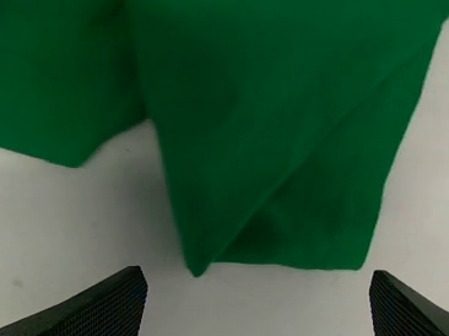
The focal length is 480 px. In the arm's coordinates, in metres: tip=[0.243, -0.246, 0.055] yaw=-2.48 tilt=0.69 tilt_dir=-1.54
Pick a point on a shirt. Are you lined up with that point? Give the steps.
Shirt: pixel (275, 70)
Going straight down, the gripper lands at: (210, 231)
Offset right in the picture ≈ 0.025 m
Offset up in the picture ≈ 0.059 m
Picture right, in the arm's axes = (cos(yaw), sin(yaw)) = (cos(-2.48), sin(-2.48)) = (-0.789, -0.614)
Picture up, in the arm's axes = (-sin(yaw), cos(yaw)) = (0.614, -0.789)
Move = offset right * picture right + offset up * picture up = 0.025 * (-0.789, -0.614) + 0.059 * (0.614, -0.789) = (0.017, -0.062) m
Goal = tip + move = (0.243, -0.246) + (0.017, -0.062) = (0.260, -0.308) m
Length of the move = sqrt(0.017^2 + (-0.062)^2) = 0.064 m
Lined up (within 0.02 m)? 0.064 >= 0.02, so no
